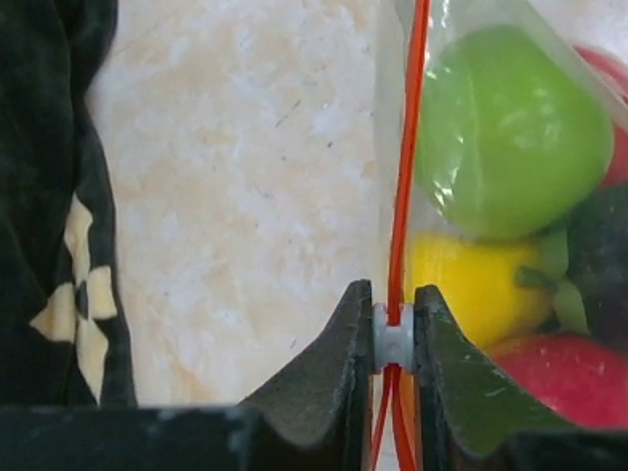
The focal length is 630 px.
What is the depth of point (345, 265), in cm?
40.1
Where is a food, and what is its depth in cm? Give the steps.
Position in the image: (516, 140)
Edges: (435, 203), (565, 72)
Span in the image = √((565 − 435)² + (203 − 72)²) = 185 px
True span ≈ 6.7 cm
Distance from the camera = focal length × true span ÷ span in the image = 630 × 6.7 ÷ 185 = 22.8 cm
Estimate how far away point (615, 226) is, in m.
0.216
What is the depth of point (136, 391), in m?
0.457
